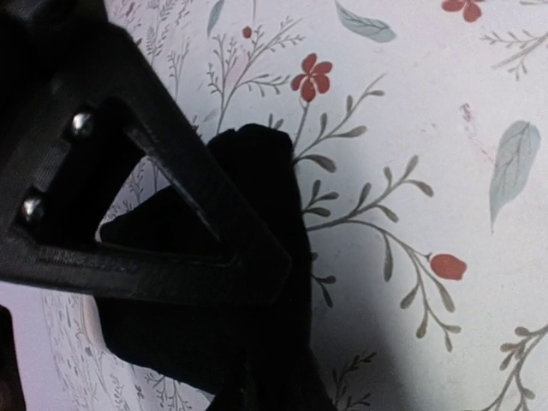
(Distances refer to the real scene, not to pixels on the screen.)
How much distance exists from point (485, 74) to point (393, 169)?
0.042 m

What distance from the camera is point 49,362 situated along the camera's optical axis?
14.51 inches

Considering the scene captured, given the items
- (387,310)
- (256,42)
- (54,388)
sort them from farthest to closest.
1. (54,388)
2. (256,42)
3. (387,310)

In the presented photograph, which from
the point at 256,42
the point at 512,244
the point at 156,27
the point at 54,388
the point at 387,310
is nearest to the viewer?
the point at 512,244

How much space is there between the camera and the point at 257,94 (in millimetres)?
115

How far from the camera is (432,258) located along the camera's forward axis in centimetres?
7.2

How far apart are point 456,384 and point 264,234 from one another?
7.3 cm

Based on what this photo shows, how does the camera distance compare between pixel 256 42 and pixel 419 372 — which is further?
pixel 256 42

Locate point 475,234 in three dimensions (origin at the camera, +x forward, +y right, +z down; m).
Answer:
(0.066, 0.055, 0.009)

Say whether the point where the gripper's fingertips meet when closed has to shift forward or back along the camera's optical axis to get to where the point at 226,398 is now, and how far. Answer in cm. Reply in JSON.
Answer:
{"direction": "back", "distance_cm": 3.5}

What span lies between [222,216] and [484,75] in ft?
0.276

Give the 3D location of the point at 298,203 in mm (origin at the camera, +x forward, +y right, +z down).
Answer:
(99, 9, 1)

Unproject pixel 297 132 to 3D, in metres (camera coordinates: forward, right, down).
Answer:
(0.102, 0.009, -0.025)

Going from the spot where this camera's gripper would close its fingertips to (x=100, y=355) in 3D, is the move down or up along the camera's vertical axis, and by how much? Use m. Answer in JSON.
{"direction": "down", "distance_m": 0.091}

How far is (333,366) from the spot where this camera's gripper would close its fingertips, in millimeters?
22

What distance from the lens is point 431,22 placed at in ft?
0.240

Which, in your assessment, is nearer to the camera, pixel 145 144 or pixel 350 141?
pixel 145 144

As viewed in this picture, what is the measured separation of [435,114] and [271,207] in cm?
5.9

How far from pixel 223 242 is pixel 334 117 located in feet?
0.181

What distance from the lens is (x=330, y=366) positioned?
3.45 inches

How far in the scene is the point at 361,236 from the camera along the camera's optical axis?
0.281 feet

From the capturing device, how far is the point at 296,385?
0.210 feet

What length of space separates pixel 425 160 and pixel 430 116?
0.53 inches

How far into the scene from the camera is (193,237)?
0.423 ft

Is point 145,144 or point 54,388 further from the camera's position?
point 54,388

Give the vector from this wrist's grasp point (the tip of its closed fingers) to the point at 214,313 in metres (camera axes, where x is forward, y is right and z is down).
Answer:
(0.026, -0.025, -0.003)

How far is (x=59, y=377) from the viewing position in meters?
0.368
